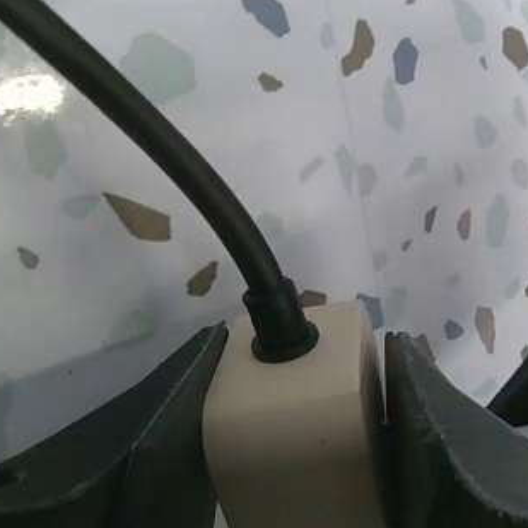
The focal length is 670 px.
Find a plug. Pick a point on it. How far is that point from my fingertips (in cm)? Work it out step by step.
Where the fingertips would meet: at (305, 346), depth ≈ 14.8 cm
Plug: at (291, 431), depth ≈ 11.1 cm
Forward = object depth − fingertip depth = 11.1 − 14.8 = -3.7 cm
Right of the fingertips ≈ 0.0 cm
Down from the fingertips ≈ 0.8 cm
Total distance = √(forward² + right² + down²) = √((-3.7)² + 0.0² + 0.8²) = 3.8 cm
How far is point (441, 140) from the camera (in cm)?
23.0
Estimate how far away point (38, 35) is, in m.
0.10
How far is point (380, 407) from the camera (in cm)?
13.4
